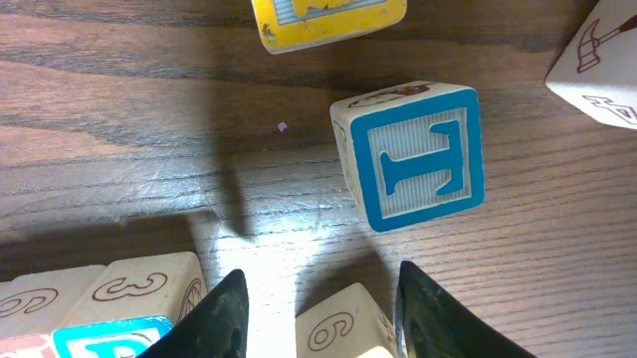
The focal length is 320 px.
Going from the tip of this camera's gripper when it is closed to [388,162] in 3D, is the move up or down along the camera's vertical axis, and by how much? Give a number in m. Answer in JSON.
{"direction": "up", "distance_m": 0.038}

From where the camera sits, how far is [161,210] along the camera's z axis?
105mm

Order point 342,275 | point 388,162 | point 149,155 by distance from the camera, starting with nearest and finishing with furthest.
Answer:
point 388,162 → point 149,155 → point 342,275

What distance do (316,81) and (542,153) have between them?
83mm

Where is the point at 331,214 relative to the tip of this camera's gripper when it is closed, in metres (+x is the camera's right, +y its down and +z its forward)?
(0.006, -0.022, 0.016)

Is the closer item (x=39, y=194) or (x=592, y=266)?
(x=39, y=194)

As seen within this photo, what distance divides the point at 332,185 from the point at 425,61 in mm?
48

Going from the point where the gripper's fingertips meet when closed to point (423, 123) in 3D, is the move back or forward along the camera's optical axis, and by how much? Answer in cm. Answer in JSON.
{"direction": "back", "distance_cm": 2.2}

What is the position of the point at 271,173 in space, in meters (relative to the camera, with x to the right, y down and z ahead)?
(-0.014, -0.001, 0.104)

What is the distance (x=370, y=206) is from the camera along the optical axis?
7.7 centimetres

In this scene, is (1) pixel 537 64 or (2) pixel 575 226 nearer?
(1) pixel 537 64

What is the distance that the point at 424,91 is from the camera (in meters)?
0.078

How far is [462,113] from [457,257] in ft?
0.228

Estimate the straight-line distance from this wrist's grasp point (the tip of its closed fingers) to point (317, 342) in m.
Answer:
0.020

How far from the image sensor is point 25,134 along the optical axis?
0.093 meters

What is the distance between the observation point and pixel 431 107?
0.234 ft

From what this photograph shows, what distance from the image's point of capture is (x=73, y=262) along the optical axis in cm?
10.7

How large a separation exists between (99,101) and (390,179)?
0.278ft

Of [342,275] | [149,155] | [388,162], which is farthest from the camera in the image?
[342,275]

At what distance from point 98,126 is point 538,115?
0.140 m

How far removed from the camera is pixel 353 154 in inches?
2.89

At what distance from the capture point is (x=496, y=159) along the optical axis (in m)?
0.111

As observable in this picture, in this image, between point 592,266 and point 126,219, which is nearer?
point 126,219

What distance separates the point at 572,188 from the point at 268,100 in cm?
11.4

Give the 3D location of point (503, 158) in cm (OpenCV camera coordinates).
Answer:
(6.5, -0.7, 11.1)

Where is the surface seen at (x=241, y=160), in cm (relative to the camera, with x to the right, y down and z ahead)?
(-2.3, -0.5, 10.2)

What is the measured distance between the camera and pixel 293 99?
0.098m
